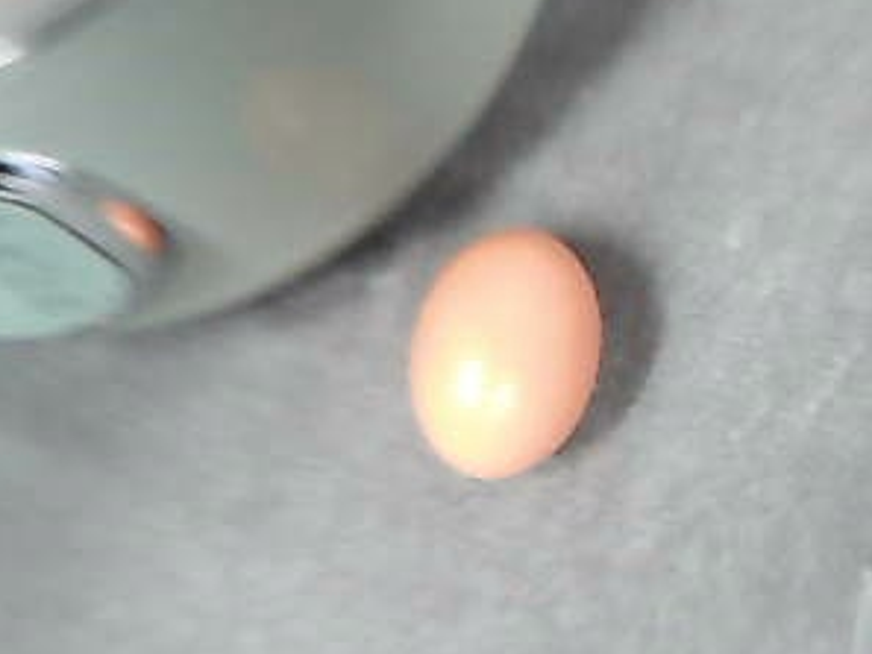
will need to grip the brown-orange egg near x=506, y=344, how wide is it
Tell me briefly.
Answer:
The brown-orange egg near x=506, y=344 is approximately 4.3 centimetres in width.
